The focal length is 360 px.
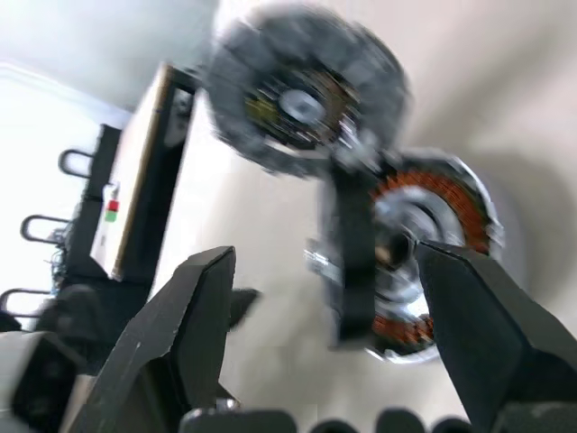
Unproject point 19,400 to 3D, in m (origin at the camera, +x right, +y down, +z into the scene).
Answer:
(-0.112, 0.076, 0.147)

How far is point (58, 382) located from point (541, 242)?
216 mm

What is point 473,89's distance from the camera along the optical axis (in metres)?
0.172

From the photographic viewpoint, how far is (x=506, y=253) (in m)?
0.126

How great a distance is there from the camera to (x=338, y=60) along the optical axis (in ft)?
0.434

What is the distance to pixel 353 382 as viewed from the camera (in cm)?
19.3

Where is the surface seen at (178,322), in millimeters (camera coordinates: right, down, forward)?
(-20, 19, 66)

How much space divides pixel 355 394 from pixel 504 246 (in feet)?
0.371

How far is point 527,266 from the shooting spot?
137 mm

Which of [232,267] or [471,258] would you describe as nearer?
[471,258]

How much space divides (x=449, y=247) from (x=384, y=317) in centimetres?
7.5

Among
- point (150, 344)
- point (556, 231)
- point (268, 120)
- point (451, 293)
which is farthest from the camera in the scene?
point (268, 120)

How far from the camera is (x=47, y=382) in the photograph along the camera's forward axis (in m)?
0.159

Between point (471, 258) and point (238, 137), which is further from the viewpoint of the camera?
point (238, 137)

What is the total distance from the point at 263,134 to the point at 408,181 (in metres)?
0.073

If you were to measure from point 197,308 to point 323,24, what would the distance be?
0.335ft

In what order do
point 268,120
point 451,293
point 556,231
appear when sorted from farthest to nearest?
point 268,120, point 556,231, point 451,293

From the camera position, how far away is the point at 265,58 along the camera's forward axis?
0.137m

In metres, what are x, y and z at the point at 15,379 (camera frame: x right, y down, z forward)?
(-0.114, 0.068, 0.147)

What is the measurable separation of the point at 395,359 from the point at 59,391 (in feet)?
0.502

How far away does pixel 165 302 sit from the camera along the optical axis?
71 mm

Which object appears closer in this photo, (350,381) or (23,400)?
(23,400)

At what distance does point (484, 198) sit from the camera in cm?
13.3
